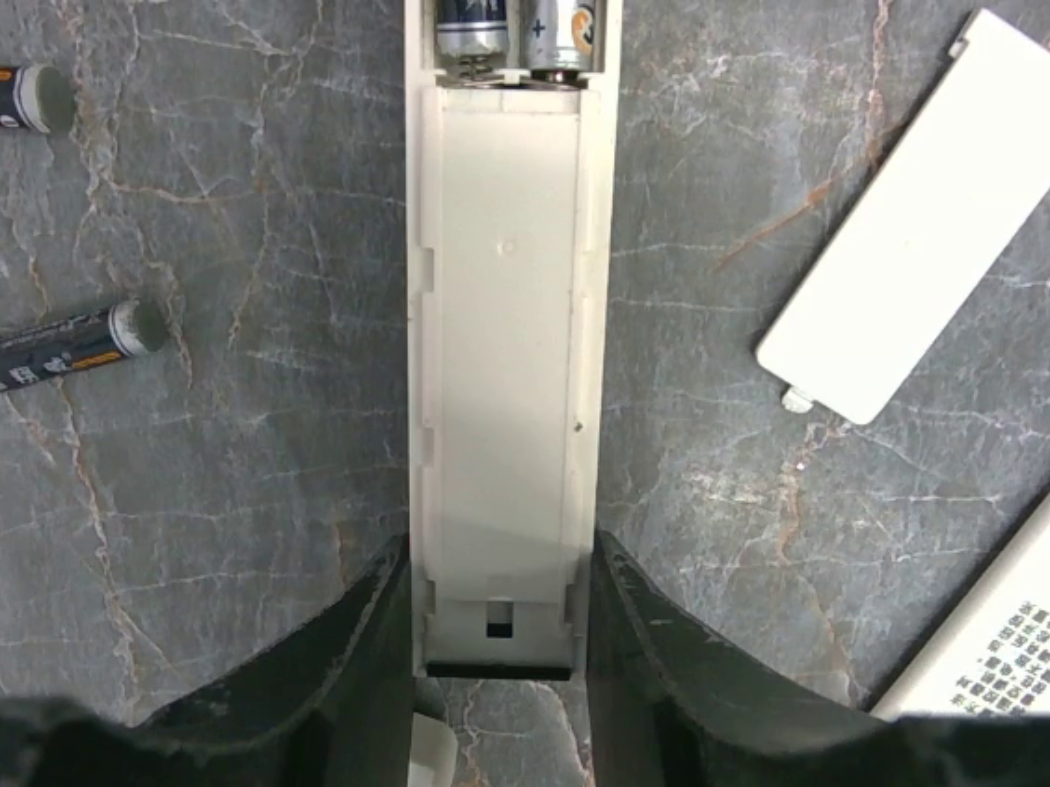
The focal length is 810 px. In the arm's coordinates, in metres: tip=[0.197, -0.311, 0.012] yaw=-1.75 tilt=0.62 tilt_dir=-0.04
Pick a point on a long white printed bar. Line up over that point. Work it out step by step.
Long white printed bar: at (1017, 110)
Spot straight below the gripper: (501, 549)
Error right in the picture ~ 0.079 m
Error up in the picture ~ 0.075 m
Picture right, in the arm's axes = (cos(yaw), sin(yaw)) = (cos(-1.75), sin(-1.75)) = (-0.178, -0.984)
Picture up, in the arm's axes = (-sin(yaw), cos(yaw)) = (0.984, -0.178)
Move = error right * picture right + error up * picture up = 0.079 * (-0.178, -0.984) + 0.075 * (0.984, -0.178) = (0.060, -0.091) m
Target = tip + move = (0.197, -0.311) + (0.060, -0.091) = (0.257, -0.402) m
Distance to move = sqrt(0.060**2 + (-0.091)**2) = 0.109 m
Lined up before moving (within 0.02 m)? 0.109 >= 0.02, so no
